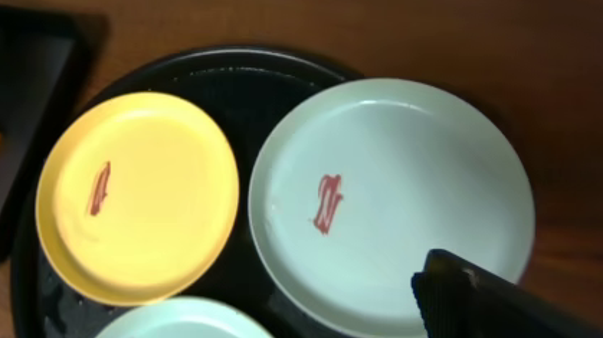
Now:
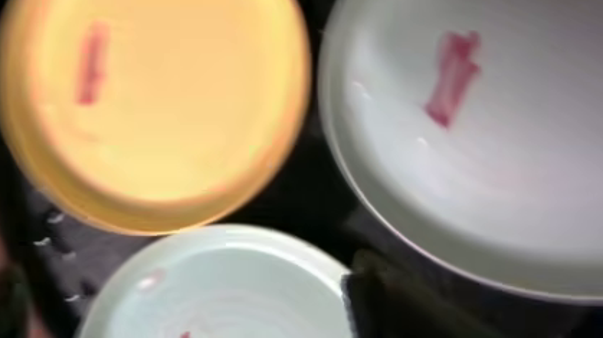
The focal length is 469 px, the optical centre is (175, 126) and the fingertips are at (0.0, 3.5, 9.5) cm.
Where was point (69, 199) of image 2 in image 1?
[71, 281]
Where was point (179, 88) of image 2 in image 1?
[157, 206]
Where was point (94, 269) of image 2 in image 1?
out of view
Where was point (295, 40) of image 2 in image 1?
[234, 180]
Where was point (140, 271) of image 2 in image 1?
out of view
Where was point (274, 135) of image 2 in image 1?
[217, 238]
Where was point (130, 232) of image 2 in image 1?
[112, 305]
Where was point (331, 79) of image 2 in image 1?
[255, 201]
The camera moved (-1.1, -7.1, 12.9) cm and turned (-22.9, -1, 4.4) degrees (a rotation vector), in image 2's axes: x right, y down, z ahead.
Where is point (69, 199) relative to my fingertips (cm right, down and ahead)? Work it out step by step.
Match in image 1: (71, 281)
Lens distortion: small
Without the rotation = (71, 281) rotated by (22.9, 1, -4.4) degrees = (89, 95)
Disparity in y = 95 - 199 = -104 px
Pixels from centre = 95 - 126 = -31 px
Depth = (focal length * move down - pixels from centre * move ahead) / disparity = (469 * (-7.1) - (-31) * 12.9) / (-104) = (-3329.9 - (-399.9)) / (-104) = -2930 / (-104) = 28.2 cm
Right of the camera = (x - centre x) * depth / focal length = (69 - 175) * 28.2 / 469 = -6.4 cm
Down from the camera = (y - centre y) * depth / focal length = (199 - 126) * 28.2 / 469 = 4.4 cm
From the fingertips = (right, down, depth) - fingertips = (-6.4, 4.4, 28.2) - (0.0, 3.5, 9.5) = (-6.4, 0.9, 18.7) cm
Between the fingers? no
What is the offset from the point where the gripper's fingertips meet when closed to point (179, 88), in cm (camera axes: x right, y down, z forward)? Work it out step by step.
Match in image 1: (157, 206)
Lens distortion: small
Without the rotation = (157, 206) rotated by (22.9, 1, -4.4) degrees = (164, 17)
Disparity in y = 17 - 88 = -71 px
Pixels from centre = 17 - 126 = -109 px
Depth = (focal length * move down - pixels from centre * move ahead) / disparity = (469 * (-7.1) - (-109) * 12.9) / (-71) = (-3329.9 - (-1406.1)) / (-71) = -1923.8 / (-71) = 27.1 cm
Right of the camera = (x - centre x) * depth / focal length = (179 - 175) * 27.1 / 469 = 0.2 cm
Down from the camera = (y - centre y) * depth / focal length = (88 - 126) * 27.1 / 469 = -2.2 cm
From the fingertips = (right, down, depth) - fingertips = (0.2, -2.2, 27.1) - (0.0, 3.5, 9.5) = (0.2, -5.7, 17.6) cm
Between the fingers? no
